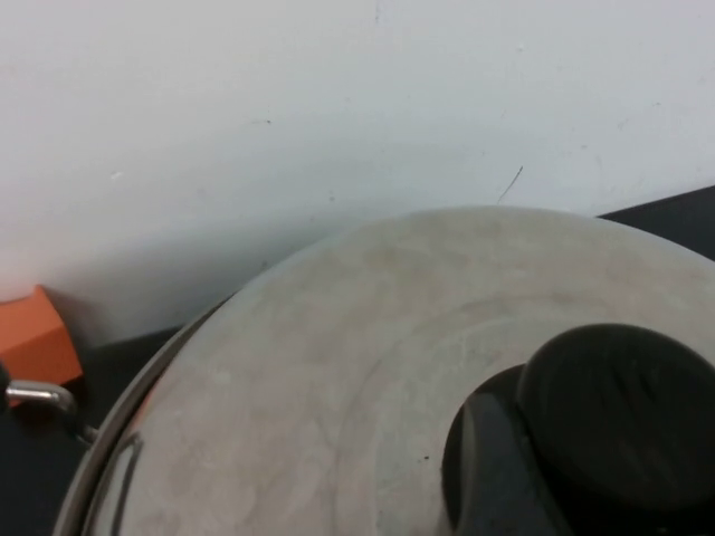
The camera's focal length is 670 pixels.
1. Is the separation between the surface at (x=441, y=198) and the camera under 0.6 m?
yes
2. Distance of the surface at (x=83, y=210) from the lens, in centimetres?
30.6 cm
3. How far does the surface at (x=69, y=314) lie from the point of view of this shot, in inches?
13.4 in
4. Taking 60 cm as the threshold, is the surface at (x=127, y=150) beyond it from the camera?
no
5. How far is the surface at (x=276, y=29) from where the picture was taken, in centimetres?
28.2 cm
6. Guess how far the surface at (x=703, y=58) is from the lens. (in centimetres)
40.8 cm
